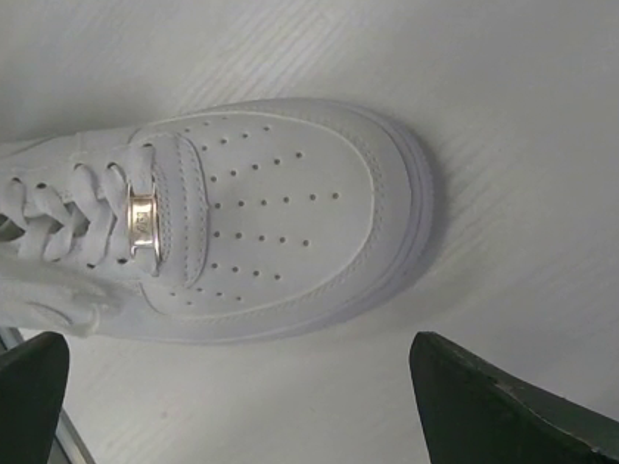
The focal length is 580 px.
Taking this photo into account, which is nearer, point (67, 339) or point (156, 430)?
point (156, 430)

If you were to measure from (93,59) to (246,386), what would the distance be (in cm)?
18.1

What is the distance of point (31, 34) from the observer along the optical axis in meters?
0.31

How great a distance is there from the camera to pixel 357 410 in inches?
9.36

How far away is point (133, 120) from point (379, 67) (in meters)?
0.12

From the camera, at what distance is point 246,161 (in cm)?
20.6

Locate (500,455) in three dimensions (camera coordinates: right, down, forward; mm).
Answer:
(33, 39, 100)

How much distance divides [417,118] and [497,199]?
4.3 centimetres

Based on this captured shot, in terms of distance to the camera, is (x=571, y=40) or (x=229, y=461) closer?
(x=571, y=40)

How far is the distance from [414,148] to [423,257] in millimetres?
41

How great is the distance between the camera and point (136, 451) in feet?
0.93

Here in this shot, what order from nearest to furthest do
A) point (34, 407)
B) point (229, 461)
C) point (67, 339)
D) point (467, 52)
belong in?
1. point (34, 407)
2. point (467, 52)
3. point (229, 461)
4. point (67, 339)

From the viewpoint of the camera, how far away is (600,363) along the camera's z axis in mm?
204

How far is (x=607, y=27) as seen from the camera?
0.667 ft

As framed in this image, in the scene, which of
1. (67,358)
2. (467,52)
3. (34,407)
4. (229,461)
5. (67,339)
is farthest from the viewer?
(67,339)

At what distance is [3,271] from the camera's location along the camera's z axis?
197 mm

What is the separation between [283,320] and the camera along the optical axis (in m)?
0.21

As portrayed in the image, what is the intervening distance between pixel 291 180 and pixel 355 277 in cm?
4.2

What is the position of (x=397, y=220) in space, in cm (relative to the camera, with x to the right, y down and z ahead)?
(3.1, -0.4, 21.0)

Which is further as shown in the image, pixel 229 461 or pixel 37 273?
pixel 229 461

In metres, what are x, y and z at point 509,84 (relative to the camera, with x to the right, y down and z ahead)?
(0.070, -0.052, 0.215)

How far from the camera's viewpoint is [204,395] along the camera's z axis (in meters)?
0.27

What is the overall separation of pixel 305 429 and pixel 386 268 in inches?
3.32
